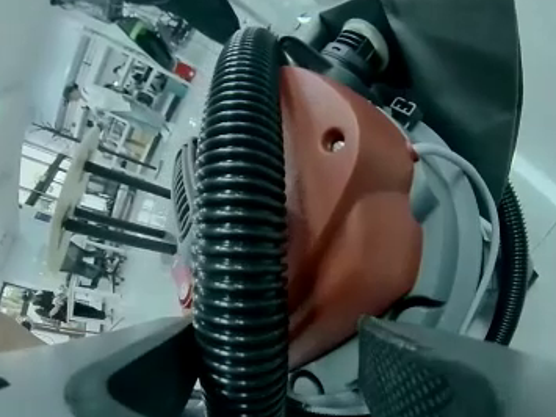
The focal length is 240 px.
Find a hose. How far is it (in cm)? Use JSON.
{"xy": [240, 237], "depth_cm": 9.2}
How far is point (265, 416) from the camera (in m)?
0.08
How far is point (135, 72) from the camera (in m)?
3.15
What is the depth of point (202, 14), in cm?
106.0
